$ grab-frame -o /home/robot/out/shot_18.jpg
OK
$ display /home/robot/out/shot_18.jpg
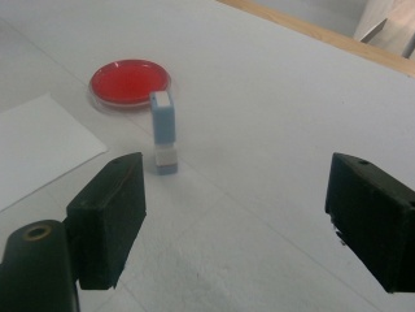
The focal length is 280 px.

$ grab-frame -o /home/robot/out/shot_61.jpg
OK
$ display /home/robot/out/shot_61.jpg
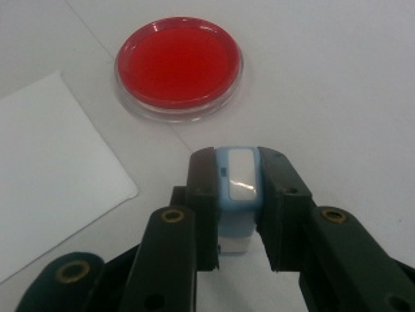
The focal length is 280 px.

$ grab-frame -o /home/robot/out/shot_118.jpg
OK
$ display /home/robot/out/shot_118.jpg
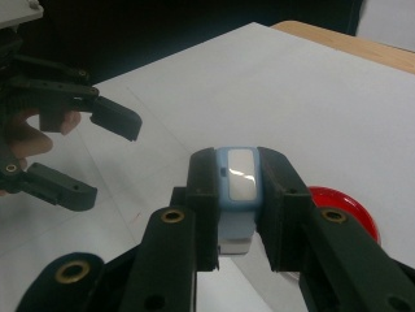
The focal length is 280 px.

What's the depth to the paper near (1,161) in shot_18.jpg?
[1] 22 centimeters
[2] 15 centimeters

1

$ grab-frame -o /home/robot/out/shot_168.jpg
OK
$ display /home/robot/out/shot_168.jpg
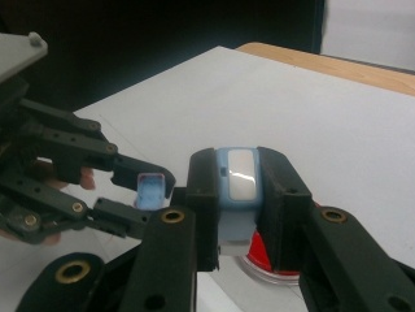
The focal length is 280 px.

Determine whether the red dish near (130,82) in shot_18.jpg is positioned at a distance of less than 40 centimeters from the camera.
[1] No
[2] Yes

2

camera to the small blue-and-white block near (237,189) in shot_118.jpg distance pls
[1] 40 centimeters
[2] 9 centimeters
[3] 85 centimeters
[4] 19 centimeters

2

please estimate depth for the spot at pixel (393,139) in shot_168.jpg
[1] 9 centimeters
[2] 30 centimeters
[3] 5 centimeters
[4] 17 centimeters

2

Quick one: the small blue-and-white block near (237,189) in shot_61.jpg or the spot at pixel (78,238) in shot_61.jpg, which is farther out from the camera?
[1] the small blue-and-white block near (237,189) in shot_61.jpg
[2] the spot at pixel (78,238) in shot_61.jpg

2

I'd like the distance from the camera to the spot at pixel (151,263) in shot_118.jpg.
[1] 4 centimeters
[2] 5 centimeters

2

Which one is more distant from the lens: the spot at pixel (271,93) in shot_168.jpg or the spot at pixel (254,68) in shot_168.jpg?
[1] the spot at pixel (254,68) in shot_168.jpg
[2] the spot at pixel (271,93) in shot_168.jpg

1

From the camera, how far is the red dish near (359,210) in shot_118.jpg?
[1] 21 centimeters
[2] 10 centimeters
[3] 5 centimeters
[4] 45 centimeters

1

